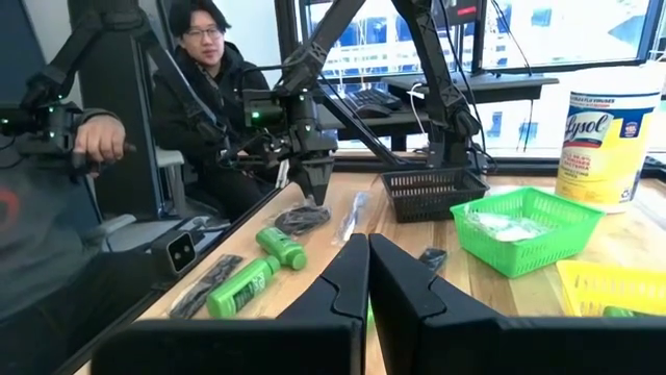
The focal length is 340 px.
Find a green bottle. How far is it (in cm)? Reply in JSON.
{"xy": [234, 293], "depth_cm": 36.2}
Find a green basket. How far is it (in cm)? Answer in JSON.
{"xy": [552, 246], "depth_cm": 39.7}
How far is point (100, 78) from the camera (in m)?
2.329
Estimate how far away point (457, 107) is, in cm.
67.3
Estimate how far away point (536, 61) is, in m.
3.200
